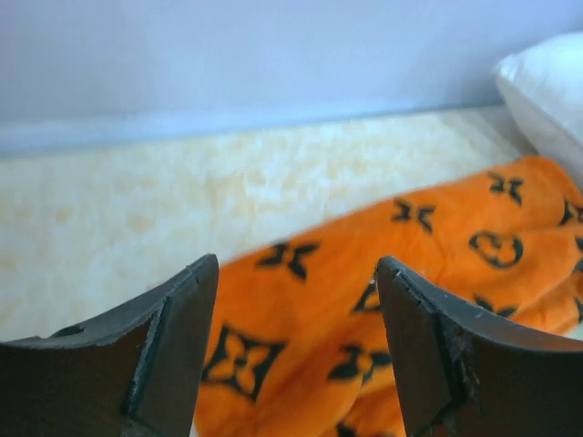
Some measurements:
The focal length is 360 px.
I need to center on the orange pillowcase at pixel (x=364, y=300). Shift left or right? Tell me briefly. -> Confirmed: right.
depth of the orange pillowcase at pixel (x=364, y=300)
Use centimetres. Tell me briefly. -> Approximately 30.8 centimetres.
